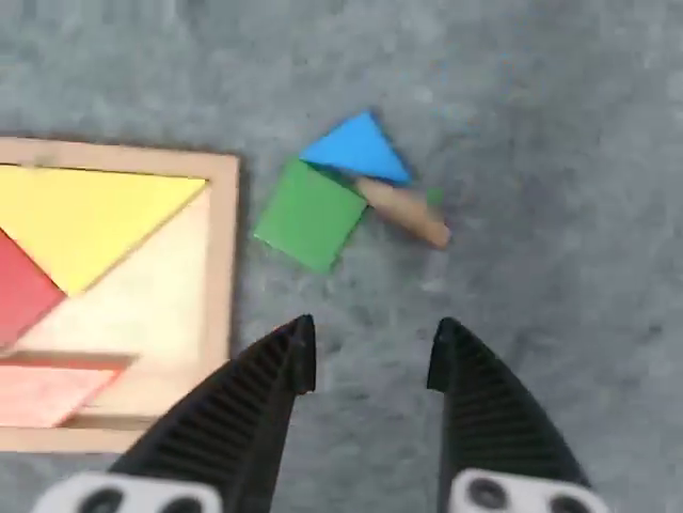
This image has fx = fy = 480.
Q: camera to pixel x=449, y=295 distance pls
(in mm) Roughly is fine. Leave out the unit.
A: 214
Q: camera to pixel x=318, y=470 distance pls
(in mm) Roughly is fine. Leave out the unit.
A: 212
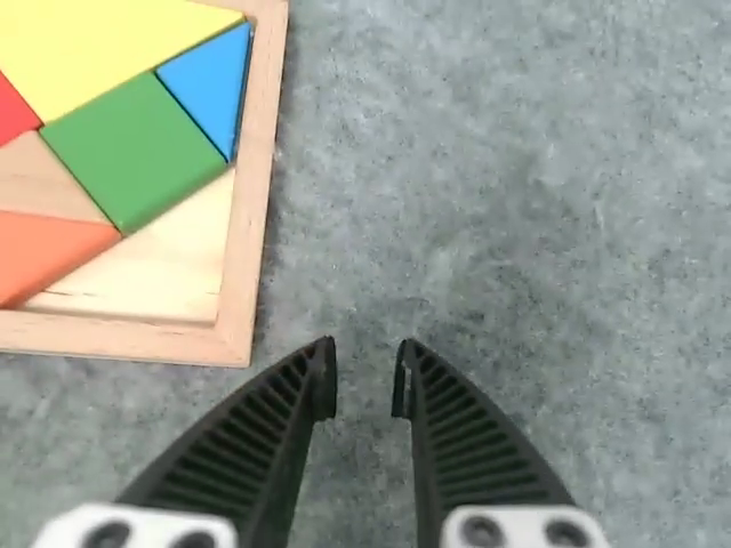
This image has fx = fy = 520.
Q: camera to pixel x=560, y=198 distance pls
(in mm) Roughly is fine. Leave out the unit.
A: 186
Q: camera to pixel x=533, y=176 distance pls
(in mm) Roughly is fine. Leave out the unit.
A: 186
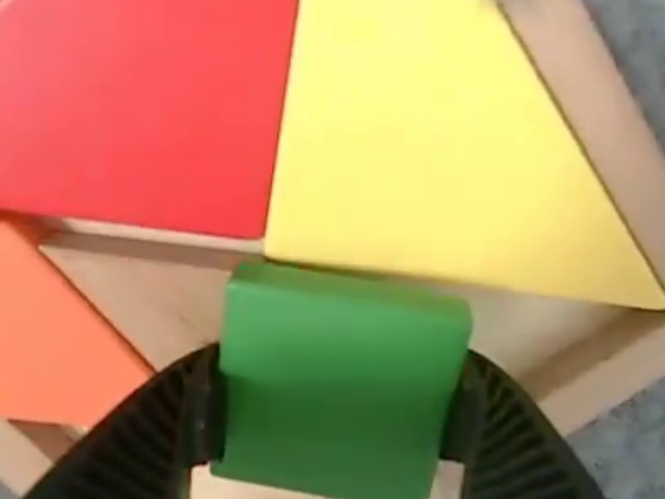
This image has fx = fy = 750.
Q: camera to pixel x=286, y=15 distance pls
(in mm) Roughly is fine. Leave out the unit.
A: 106
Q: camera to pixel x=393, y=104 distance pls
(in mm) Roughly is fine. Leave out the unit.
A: 112
